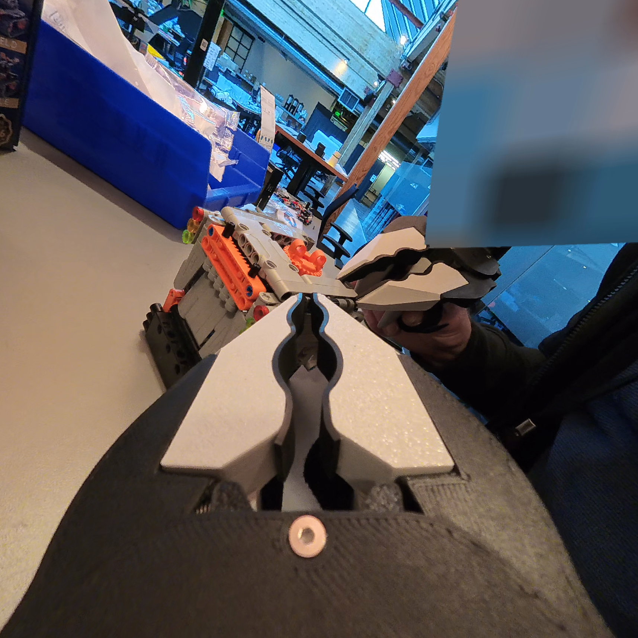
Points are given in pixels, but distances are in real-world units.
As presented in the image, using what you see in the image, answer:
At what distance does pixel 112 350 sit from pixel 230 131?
41.1cm

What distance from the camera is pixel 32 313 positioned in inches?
6.67

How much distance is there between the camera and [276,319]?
0.112 meters

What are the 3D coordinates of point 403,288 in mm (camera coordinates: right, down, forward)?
(55, -20, 200)

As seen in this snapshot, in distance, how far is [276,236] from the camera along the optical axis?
0.195m

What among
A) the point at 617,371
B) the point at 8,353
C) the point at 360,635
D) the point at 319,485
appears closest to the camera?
the point at 360,635

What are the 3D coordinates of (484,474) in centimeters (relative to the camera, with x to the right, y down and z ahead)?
(3.4, 3.2, 6.2)

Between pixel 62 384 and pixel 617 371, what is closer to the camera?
pixel 62 384

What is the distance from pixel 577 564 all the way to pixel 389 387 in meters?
0.226

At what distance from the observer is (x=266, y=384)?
8.3cm

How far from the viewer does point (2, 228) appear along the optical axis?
20.1 cm

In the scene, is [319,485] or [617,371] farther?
[617,371]

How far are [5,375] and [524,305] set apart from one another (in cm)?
390.7

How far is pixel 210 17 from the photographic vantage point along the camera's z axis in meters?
1.092

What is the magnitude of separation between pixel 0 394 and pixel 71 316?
63 mm

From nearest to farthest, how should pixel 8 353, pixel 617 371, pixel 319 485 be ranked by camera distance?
pixel 8 353
pixel 319 485
pixel 617 371

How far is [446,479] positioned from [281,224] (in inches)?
7.35

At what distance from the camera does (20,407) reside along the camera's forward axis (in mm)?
133

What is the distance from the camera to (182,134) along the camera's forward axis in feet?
0.944

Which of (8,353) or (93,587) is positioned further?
(8,353)

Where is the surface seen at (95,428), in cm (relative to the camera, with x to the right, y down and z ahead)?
(-11.3, 5.5, 14.5)

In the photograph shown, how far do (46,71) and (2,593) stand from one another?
40.3 centimetres

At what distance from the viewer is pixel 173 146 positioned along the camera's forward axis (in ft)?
0.968
